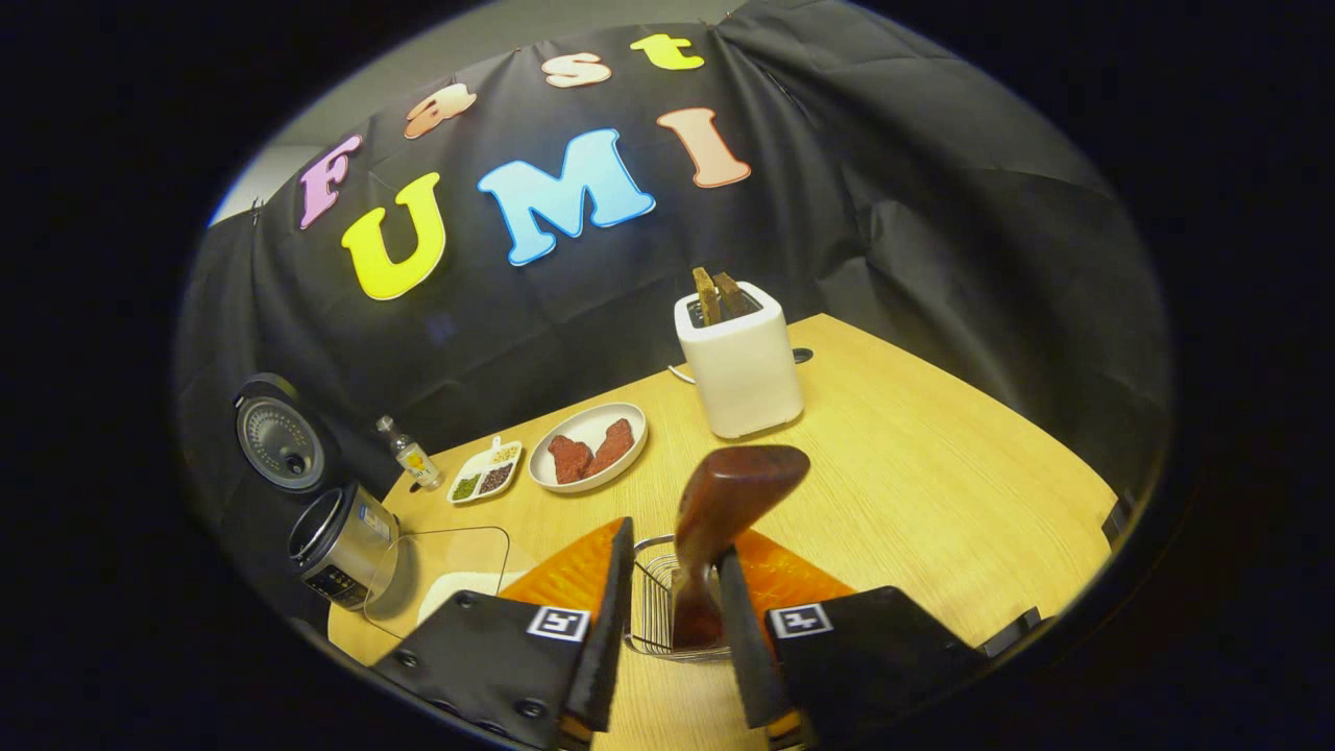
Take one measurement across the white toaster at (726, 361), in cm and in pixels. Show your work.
Physical span ~ 10.9 cm
Opposite edges: (692, 372), (788, 343)
Span in the image = sqrt((788 - 692)**2 + (372 - 343)**2) = 100 px
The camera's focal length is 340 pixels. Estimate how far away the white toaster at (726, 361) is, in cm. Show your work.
Distance = focal length * physical span / span in the image = 340 * 10.9 / 100 = 37.1 cm
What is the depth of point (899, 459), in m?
0.268
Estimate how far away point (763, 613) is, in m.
0.070
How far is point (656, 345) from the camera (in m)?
0.820
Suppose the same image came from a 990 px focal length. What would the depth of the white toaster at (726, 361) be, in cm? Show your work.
Distance = focal length * physical span / span in the image = 990 * 10.9 / 100 = 107.9 cm
